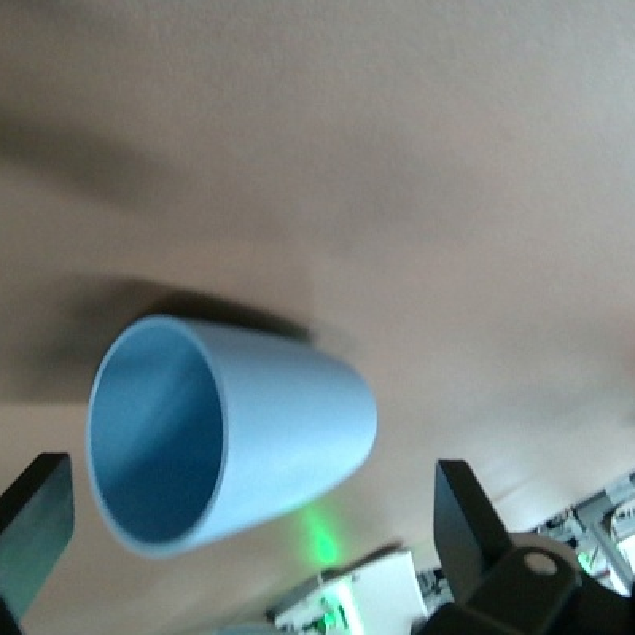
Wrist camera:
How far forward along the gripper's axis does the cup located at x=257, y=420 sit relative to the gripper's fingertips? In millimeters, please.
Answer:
35 millimeters
